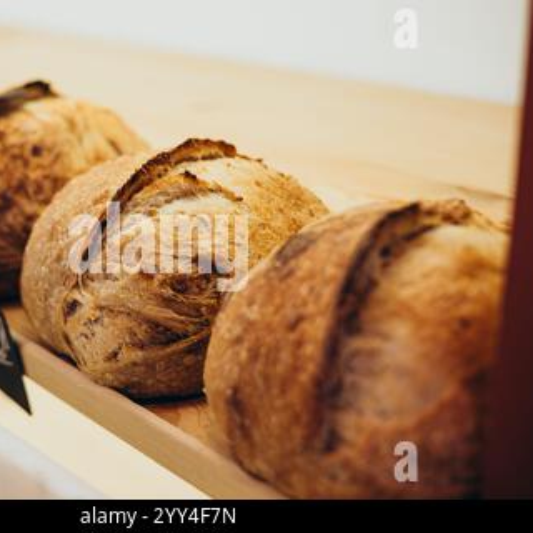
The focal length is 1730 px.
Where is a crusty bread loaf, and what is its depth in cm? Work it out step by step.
Location: (157, 303)
Edge pixels: (57, 350), (260, 164)
Apparent size = sqrt((260 - 57)**2 + (350 - 164)**2) = 275 px
Physical size ~ 16.8 cm
Depth = focal length * physical size / apparent size = 1730 * 16.8 / 275 = 105.7 cm
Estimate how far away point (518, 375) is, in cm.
77.9
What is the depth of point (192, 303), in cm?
102.8
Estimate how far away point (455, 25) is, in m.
1.242
